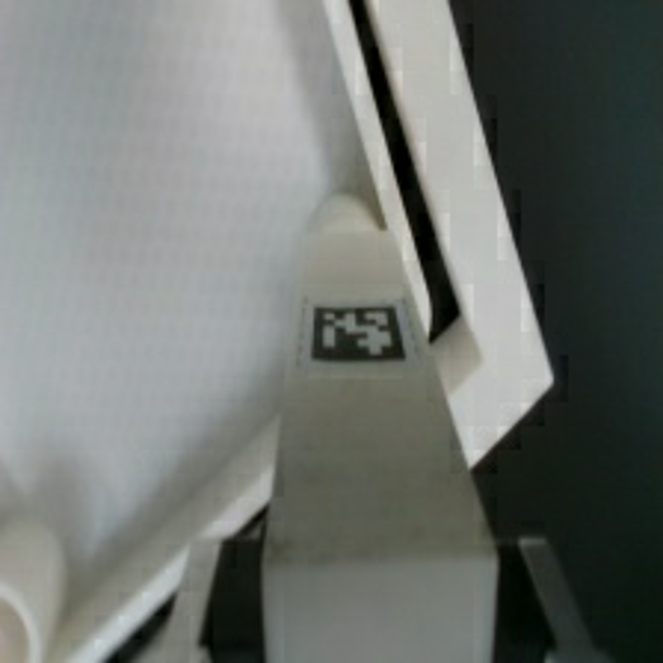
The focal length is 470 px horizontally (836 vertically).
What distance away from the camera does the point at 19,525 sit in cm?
20.3

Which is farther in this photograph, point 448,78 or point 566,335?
point 566,335

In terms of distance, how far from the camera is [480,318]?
17.1 cm

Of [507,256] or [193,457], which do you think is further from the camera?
[193,457]

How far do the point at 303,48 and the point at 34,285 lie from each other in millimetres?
121

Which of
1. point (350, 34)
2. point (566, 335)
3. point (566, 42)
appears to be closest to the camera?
point (350, 34)

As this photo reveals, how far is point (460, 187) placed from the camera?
161 millimetres

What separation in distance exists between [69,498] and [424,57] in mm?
182

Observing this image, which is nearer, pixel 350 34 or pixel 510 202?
pixel 350 34

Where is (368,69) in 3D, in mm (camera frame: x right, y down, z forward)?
(12, -55, 177)

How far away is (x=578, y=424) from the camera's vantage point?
0.212m

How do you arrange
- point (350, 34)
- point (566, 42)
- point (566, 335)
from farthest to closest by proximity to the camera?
point (566, 335), point (566, 42), point (350, 34)

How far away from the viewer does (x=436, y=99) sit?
0.155 m

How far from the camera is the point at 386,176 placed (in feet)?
0.531

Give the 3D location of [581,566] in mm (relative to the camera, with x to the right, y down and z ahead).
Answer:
(119, 66, 227)

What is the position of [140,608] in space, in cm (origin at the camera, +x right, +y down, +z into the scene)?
(-8.1, 6.6, 19.5)

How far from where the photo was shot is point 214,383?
200 mm

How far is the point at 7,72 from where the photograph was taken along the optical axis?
173 mm

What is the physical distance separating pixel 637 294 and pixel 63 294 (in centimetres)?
24.0

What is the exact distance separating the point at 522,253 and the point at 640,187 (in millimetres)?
50

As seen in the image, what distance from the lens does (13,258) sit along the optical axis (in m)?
0.186

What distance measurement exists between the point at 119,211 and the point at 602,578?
0.784 ft

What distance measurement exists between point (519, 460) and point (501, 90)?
94 millimetres
